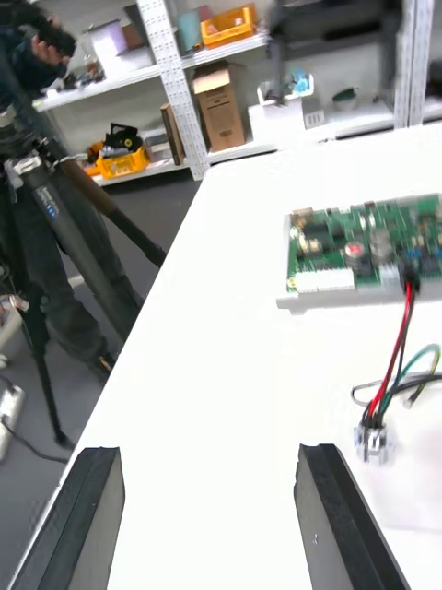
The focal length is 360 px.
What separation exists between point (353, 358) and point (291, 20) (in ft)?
1.194

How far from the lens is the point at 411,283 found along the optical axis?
1.008ft

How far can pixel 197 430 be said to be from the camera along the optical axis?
1.397 feet

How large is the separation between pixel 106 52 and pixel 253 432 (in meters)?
2.576

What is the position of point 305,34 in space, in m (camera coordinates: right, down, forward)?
(0.083, -0.248, 0.341)

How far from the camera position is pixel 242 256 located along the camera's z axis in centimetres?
67.0

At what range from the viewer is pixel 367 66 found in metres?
2.258

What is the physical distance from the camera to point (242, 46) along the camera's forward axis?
205.4cm

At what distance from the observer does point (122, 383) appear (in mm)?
512

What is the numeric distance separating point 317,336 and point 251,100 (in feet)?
7.751

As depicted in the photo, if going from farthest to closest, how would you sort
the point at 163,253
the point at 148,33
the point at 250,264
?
the point at 148,33, the point at 163,253, the point at 250,264

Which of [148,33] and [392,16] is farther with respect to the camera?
[148,33]

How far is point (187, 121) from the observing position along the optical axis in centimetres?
234.3

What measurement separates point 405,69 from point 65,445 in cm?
243.1

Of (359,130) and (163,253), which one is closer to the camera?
(163,253)

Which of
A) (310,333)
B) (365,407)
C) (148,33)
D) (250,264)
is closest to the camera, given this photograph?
(365,407)

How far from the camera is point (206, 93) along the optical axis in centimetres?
223.5

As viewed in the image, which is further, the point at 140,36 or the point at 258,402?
the point at 140,36

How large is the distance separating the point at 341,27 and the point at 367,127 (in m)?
2.255

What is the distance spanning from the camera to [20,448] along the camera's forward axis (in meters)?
1.363

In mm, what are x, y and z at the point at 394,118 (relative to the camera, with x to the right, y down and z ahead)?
(1064, -1056, 2154)

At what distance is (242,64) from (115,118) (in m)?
1.014

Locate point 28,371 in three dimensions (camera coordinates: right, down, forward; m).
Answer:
(-0.894, 0.365, 1.690)
